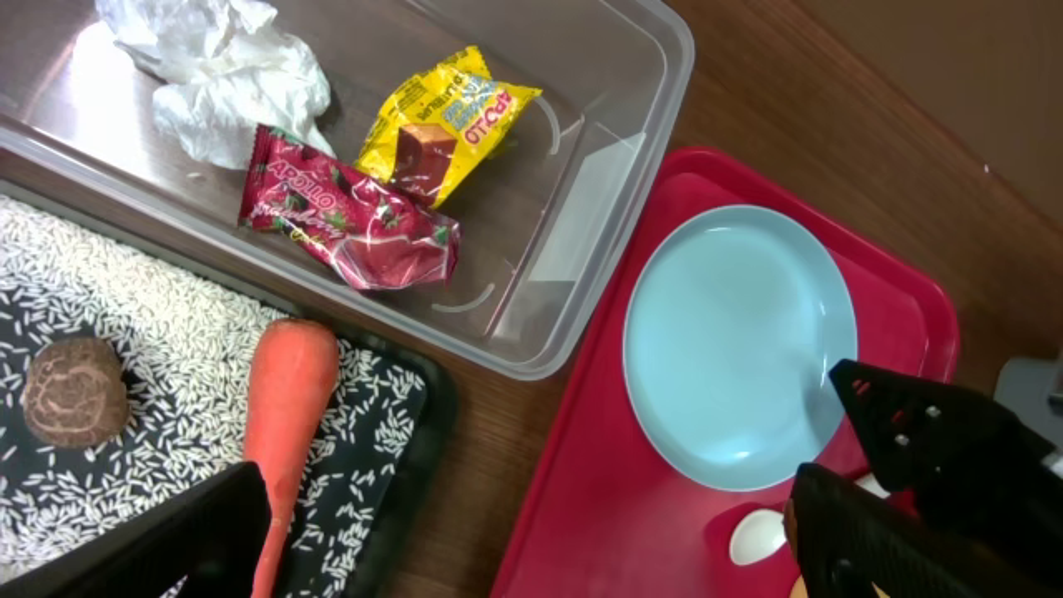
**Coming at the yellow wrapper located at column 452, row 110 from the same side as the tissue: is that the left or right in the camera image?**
left

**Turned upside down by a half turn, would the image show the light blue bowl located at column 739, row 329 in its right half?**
no

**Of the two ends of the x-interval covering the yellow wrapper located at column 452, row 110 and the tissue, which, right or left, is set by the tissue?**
left

